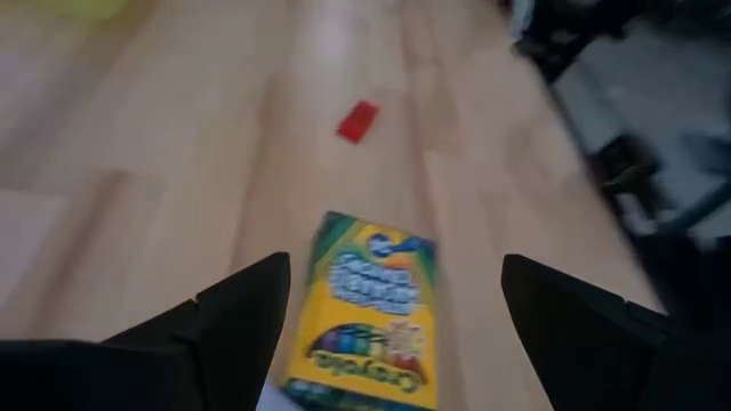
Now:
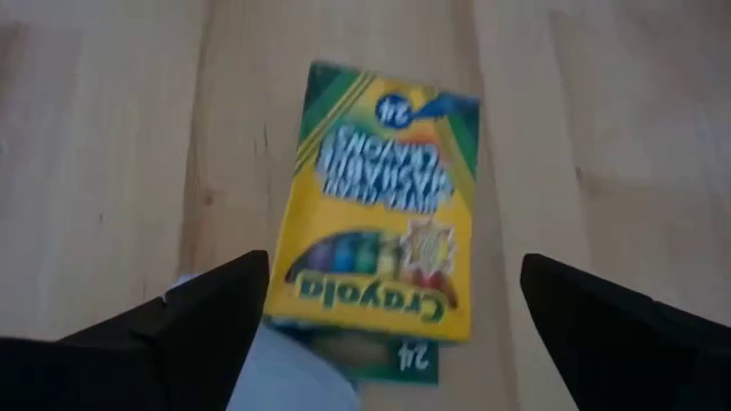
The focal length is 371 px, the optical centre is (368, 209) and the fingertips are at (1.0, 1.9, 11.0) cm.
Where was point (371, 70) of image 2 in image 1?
[365, 218]
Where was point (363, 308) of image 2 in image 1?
[361, 379]
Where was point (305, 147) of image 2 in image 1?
[319, 265]
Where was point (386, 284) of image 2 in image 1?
[376, 363]
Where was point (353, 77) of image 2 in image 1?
[353, 220]
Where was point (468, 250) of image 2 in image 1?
[433, 343]
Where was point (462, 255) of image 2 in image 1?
[428, 346]
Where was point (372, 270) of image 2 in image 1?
[366, 353]
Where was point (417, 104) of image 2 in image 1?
[396, 242]
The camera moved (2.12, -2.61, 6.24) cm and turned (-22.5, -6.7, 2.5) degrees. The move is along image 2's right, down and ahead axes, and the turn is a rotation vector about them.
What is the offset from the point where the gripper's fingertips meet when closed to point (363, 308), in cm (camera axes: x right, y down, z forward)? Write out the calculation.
Same point in image 1: (361, 379)
Lens distortion: small
Without the rotation = (361, 379) rotated by (22.5, 6.7, -2.5) degrees = (407, 222)
Disparity in y = 222 - 308 = -86 px
Pixels from centre = 222 - 209 = 13 px
Depth = (focal length × move down - pixels from centre × move ahead) / disparity = (371 × (-2.61) - 13 × 6.24) / (-86) = (-968.31 - 81.12) / (-86) = -1049.43 / (-86) = 12.2 cm
Right of the camera = (x - centre x) × depth / focal length = (363 - 368) × 12.2 / 371 = -0.2 cm
Down from the camera = (y - centre y) × depth / focal length = (308 - 209) × 12.2 / 371 = 3.3 cm
From the fingertips = (right, down, depth) - fingertips = (-0.2, 3.3, 12.2) - (1.0, 1.9, 11.0) = (-1.2, 1.4, 1.2) cm
Between the fingers? maybe
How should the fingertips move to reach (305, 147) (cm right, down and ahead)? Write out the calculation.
Same point in image 1: (319, 265)
Lens distortion: small
Without the rotation = (319, 265) rotated by (22.5, 6.7, -2.5) degrees = (362, 118)
Disparity in x = 362 - 305 = 57 px
Pixels from centre = 362 - 368 = -6 px
Depth = (focal length × move right - pixels from centre × move ahead) / disparity = (371 × 2.12 - (-6) × 6.24) / 57 = (786.52 - (-37.44)) / 57 = 823.96 / 57 = 14.5 cm
Right of the camera = (x - centre x) × depth / focal length = (305 - 368) × 14.5 / 371 = -2.5 cm
Down from the camera = (y - centre y) × depth / focal length = (147 - 209) × 14.5 / 371 = -2.4 cm
From the fingertips = (right, down, depth) - fingertips = (-2.5, -2.4, 14.5) - (1.0, 1.9, 11.0) = (-3.5, -4.3, 3.5) cm
Between the fingers? no
